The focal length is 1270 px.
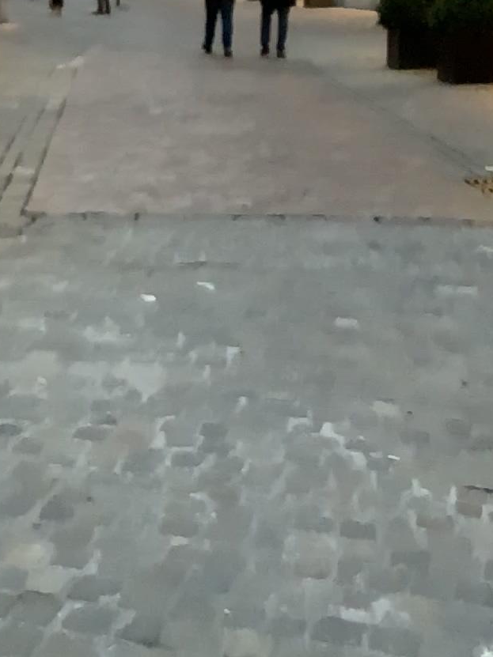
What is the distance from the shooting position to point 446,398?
3.79 meters

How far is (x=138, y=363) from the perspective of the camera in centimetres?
398

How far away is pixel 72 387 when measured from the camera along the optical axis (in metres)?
3.77

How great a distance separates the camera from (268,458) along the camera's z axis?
3.32 metres

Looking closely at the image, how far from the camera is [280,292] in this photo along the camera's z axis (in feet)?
15.7

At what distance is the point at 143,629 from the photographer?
251cm

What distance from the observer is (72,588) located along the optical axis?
8.69 feet

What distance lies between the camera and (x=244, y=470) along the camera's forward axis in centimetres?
324
